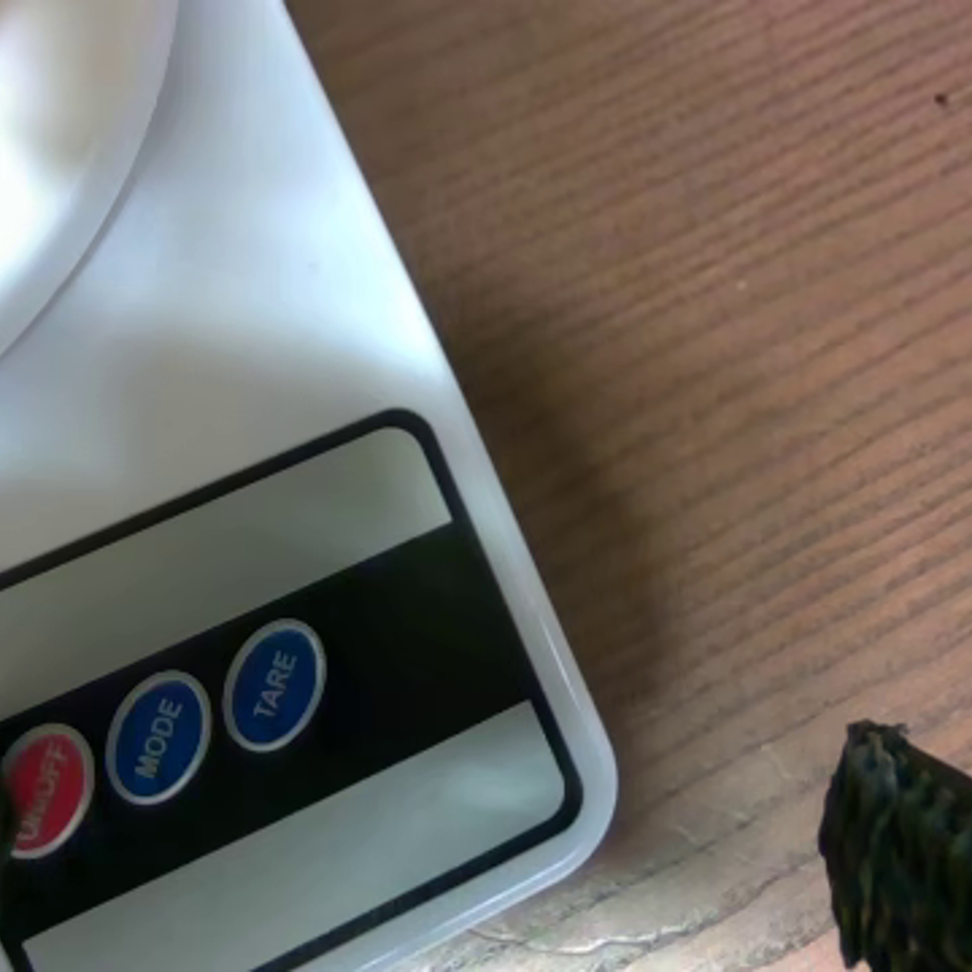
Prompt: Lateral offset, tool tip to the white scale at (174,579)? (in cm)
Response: 2.7 cm left

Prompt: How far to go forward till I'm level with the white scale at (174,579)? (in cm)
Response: about 1.4 cm

